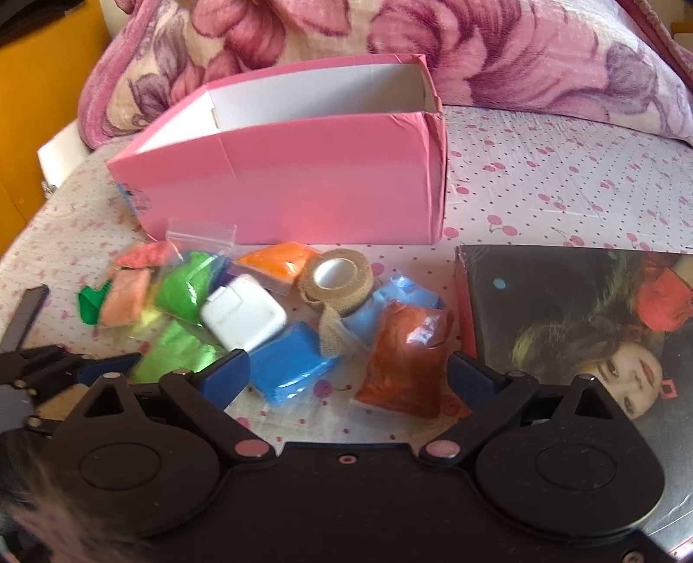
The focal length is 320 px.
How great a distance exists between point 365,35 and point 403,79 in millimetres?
135

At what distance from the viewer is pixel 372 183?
208 millimetres

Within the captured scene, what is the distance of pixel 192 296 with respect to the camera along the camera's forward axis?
0.207 meters

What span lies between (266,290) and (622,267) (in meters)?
0.246

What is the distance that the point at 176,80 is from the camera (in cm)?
48.9

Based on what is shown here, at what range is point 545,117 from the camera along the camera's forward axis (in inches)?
15.68

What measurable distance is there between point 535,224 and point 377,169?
0.500ft

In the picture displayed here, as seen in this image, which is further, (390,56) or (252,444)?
(390,56)

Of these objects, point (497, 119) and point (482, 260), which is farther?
point (497, 119)

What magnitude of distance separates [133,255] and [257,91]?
0.834 ft

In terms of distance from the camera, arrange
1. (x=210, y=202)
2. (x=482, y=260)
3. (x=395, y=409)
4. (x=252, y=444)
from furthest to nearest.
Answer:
(x=210, y=202)
(x=482, y=260)
(x=395, y=409)
(x=252, y=444)

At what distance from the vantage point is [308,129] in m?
0.182

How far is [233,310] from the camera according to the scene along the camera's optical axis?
194mm

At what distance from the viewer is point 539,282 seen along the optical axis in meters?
0.165

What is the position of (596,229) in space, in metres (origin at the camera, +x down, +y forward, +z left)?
(-0.047, 0.229, -0.228)

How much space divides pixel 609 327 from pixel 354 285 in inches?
6.21

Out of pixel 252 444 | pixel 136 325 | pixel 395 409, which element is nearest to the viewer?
pixel 252 444

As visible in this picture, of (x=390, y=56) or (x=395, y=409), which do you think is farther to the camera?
(x=390, y=56)

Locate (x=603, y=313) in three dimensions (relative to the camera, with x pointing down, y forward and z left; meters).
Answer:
(0.019, 0.142, -0.148)

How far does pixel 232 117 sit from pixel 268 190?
238mm

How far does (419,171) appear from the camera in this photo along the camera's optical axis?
197mm

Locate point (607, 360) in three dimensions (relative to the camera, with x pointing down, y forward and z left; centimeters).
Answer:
(4.2, 12.4, -13.6)

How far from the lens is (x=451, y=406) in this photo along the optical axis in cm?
15.8
